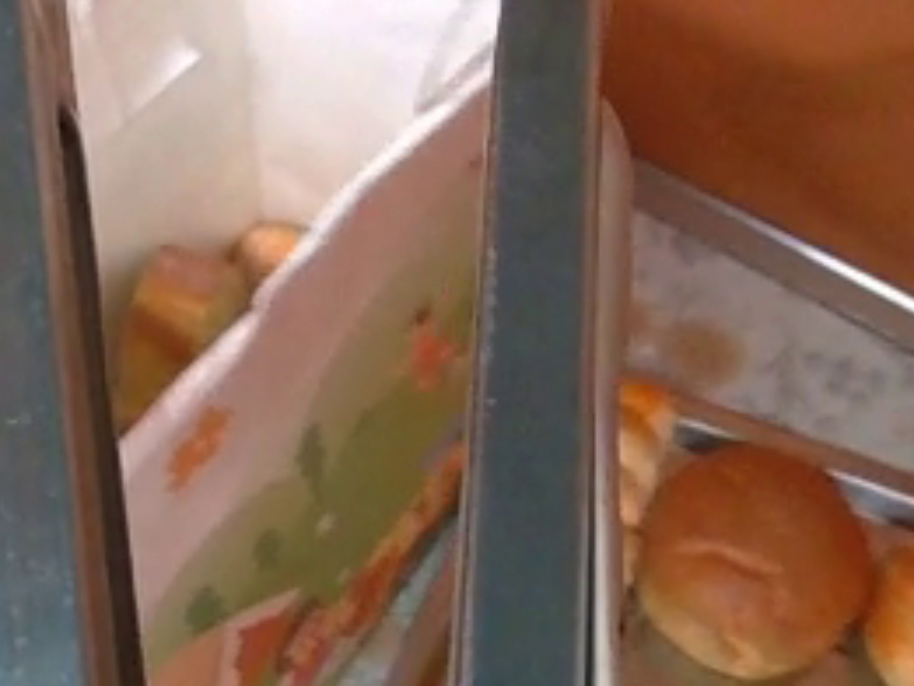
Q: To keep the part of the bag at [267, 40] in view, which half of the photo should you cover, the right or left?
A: Right.
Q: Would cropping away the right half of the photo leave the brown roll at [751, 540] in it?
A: No.
